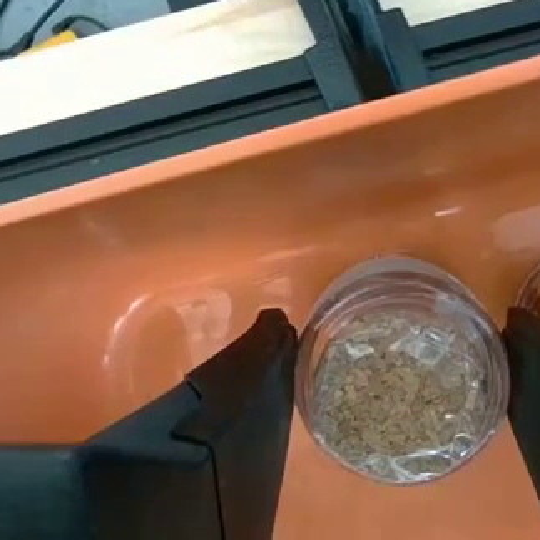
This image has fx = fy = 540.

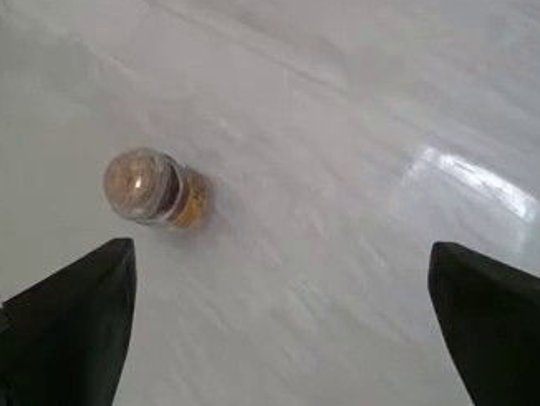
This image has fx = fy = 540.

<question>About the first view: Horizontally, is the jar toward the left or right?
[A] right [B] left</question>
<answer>A</answer>
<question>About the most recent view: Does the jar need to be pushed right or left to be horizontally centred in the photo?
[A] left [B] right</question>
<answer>B</answer>
